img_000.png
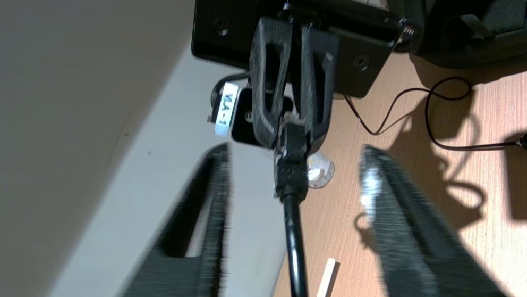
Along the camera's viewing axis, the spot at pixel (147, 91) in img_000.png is 0.603 m out.
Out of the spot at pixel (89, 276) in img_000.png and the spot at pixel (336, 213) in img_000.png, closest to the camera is the spot at pixel (89, 276) in img_000.png.
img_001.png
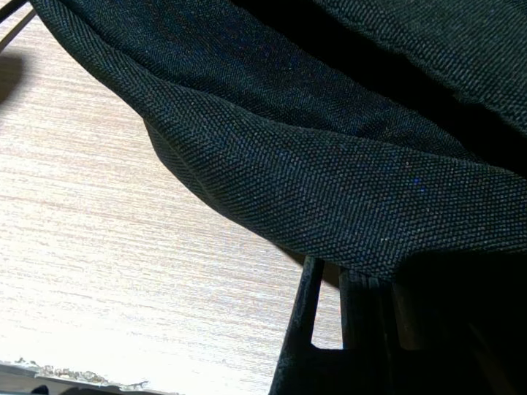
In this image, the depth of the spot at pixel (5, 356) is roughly 0.201 m.
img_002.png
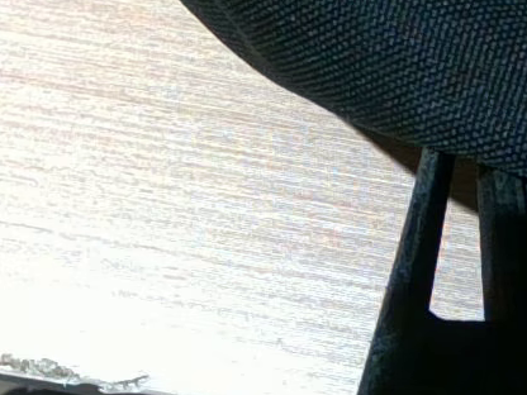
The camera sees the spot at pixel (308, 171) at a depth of 0.216 m.
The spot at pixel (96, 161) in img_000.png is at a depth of 0.534 m.
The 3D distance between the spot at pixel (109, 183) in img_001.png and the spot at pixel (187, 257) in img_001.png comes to 0.051 m.
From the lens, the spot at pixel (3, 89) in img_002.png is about 0.229 m away.
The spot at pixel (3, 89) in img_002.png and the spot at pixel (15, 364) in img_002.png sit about 0.070 m from each other.
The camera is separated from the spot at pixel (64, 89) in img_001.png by 0.247 m.
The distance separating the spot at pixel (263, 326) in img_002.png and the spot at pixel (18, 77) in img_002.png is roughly 0.092 m.
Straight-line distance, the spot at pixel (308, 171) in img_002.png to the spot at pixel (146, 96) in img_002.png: 0.047 m.
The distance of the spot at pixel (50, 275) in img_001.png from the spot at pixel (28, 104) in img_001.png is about 0.088 m.
